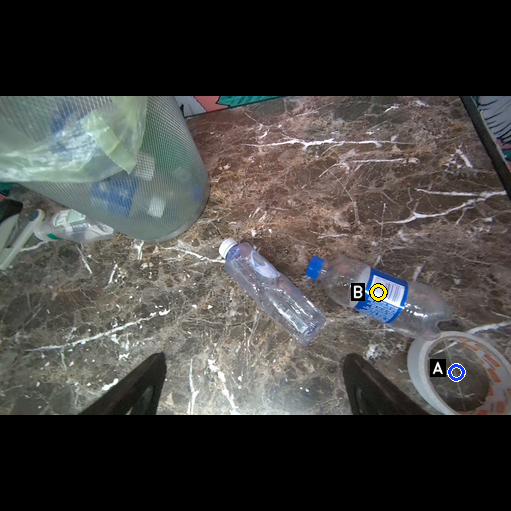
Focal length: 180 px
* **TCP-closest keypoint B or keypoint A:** Keypoint B.
